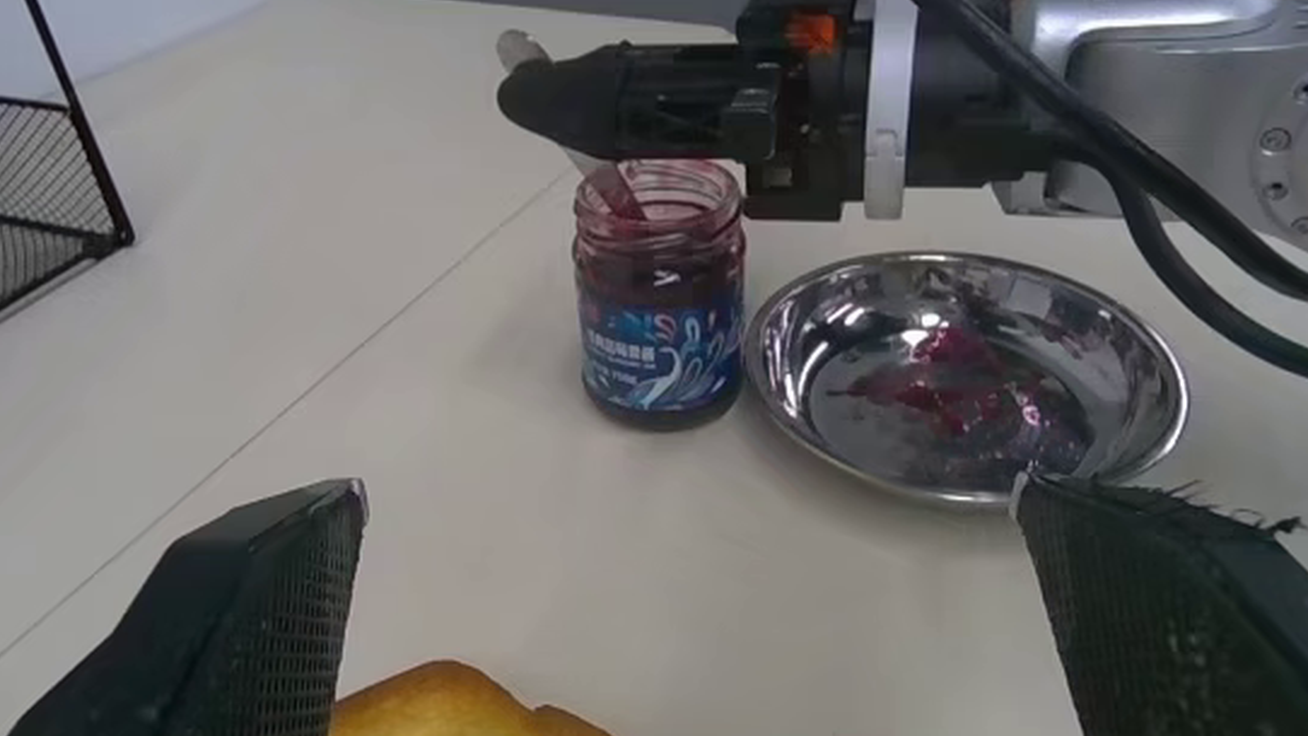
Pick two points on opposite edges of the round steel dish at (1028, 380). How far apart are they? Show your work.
Physical size ≈ 13.7 cm
Edge pixels: (749, 380), (1186, 380)
Apparent size = 1186 - 749 = 437 px
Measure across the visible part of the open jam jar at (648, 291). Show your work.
Physical size ≈ 5.4 cm
Edge pixels: (577, 291), (744, 291)
Apparent size = 744 - 577 = 167 px
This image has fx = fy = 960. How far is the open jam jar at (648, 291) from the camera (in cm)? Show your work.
Distance from the camera = focal length × physical size / apparent size = 960 × 5.4 / 167 = 31.0 cm
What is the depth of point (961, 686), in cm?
24.5
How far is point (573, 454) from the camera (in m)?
0.325
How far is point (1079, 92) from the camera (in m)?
0.229
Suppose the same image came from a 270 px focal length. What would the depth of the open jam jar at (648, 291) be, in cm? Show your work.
Distance from the camera = focal length × physical size / apparent size = 270 × 5.4 / 167 = 8.7 cm
